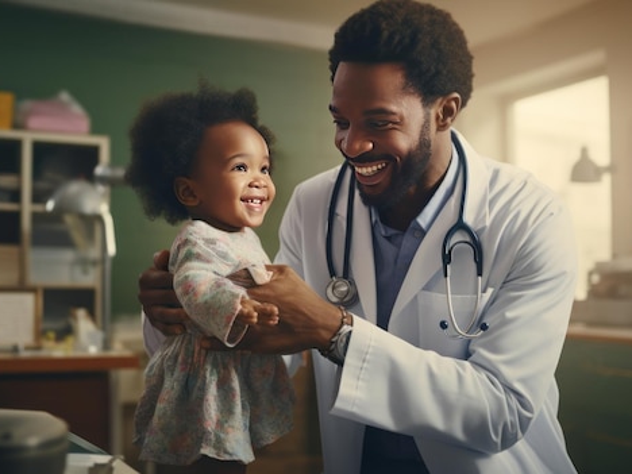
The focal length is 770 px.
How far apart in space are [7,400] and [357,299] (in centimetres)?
180

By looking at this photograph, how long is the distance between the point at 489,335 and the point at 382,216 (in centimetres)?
33

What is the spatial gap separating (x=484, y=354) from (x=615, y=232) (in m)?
2.90

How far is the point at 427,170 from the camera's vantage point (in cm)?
139

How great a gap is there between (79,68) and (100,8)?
0.35 m

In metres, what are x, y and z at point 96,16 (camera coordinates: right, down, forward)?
(-1.21, -1.21, 4.18)

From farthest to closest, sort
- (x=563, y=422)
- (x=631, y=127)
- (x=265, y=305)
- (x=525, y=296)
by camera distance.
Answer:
(x=631, y=127) → (x=563, y=422) → (x=525, y=296) → (x=265, y=305)

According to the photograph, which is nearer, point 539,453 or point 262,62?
point 539,453

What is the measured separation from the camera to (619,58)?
380 centimetres

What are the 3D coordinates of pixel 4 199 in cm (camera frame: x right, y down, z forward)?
(-152, -18, 369)

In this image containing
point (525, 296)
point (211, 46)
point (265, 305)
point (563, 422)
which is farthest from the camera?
point (211, 46)

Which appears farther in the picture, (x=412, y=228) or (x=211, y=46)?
(x=211, y=46)

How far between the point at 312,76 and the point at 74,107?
1492 mm

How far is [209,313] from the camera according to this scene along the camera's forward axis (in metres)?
1.01

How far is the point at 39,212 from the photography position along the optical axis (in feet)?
12.5

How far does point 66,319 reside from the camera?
3.91 meters

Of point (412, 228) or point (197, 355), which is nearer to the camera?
point (197, 355)

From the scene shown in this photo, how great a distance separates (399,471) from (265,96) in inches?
137

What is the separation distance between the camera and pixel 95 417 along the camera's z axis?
8.92 feet

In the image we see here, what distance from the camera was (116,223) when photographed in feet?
13.7

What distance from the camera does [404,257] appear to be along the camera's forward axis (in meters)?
1.38

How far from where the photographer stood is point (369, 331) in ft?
3.66

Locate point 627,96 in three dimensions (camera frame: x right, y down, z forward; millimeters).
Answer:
(1511, -682, 3760)
